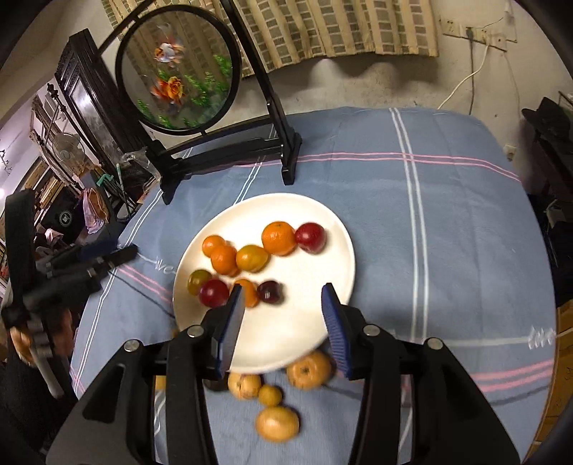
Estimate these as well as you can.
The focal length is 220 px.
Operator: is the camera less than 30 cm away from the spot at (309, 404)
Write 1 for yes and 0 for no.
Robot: 1
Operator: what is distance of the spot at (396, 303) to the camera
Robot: Approximately 21.4 cm.
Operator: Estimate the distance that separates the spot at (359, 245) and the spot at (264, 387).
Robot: Approximately 20.7 cm.
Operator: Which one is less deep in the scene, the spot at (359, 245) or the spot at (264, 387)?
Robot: The spot at (264, 387).
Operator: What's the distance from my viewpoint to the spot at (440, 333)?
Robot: Approximately 17.2 cm.
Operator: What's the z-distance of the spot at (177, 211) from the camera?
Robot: Approximately 47.0 cm.
